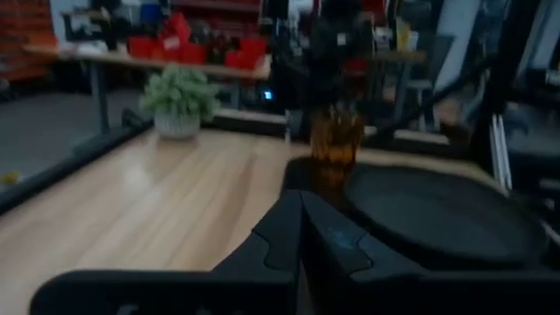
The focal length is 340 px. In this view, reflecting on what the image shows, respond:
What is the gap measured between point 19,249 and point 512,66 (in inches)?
33.69

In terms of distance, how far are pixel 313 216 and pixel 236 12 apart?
437.7 centimetres

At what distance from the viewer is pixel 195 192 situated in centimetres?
50.2

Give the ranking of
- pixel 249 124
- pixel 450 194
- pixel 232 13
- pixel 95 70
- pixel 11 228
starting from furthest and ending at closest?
pixel 232 13, pixel 95 70, pixel 249 124, pixel 450 194, pixel 11 228

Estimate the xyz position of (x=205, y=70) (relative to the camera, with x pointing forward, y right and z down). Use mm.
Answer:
(2233, -506, -585)

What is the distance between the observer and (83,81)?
434.7cm

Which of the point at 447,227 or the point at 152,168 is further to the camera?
the point at 152,168

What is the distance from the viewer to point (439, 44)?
225.8 cm

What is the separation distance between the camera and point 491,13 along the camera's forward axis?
4104mm

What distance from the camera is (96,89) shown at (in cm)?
285.3

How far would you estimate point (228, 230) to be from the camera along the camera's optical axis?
425 mm

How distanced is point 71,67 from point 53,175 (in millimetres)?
4696

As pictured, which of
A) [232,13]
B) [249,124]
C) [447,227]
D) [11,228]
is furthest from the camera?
[232,13]

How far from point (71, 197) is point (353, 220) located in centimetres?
38.5

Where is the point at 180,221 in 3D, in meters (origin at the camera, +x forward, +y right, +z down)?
(0.428, -0.128, 0.082)

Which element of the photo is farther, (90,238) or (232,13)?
(232,13)

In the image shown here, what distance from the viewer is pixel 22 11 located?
401.4cm

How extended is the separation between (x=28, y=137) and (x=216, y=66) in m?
1.90

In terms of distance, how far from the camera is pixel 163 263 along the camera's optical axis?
353mm

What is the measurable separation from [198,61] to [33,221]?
2020 millimetres

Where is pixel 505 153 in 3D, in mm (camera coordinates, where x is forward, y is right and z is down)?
(651, 437, -8)

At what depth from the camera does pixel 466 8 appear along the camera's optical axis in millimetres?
4102

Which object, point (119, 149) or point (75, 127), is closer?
point (119, 149)
